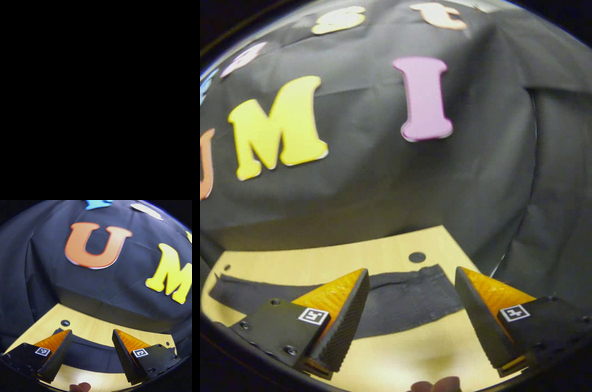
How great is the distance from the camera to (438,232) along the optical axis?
23.42 inches

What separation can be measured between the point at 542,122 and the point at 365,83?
2.163 feet

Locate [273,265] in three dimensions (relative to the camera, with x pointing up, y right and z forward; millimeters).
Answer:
(-293, -481, 494)

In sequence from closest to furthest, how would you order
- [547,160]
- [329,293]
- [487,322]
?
1. [487,322]
2. [329,293]
3. [547,160]

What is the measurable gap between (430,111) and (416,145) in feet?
0.436

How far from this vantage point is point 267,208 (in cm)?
52.1

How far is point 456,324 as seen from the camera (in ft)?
0.824

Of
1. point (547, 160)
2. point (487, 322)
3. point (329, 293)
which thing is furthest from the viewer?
point (547, 160)

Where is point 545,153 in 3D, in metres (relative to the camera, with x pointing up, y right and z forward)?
(0.190, 0.560, 0.460)

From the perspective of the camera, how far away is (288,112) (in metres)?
0.417

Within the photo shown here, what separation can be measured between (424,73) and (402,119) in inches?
8.22

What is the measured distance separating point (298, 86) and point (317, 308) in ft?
2.090

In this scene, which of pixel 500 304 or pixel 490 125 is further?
pixel 490 125

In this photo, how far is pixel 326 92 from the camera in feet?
1.371

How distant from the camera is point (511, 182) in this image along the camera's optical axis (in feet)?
1.911

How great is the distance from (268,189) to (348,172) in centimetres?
31.4

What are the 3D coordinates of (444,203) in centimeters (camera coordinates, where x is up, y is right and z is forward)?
(-3.2, 17.6, 61.1)

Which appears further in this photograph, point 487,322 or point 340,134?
point 340,134

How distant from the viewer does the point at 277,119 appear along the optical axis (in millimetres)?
417

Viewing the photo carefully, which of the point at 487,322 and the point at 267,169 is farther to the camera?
the point at 267,169

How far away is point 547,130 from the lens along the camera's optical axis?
419mm

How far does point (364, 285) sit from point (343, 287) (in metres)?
0.024

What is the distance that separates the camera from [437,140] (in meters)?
0.521
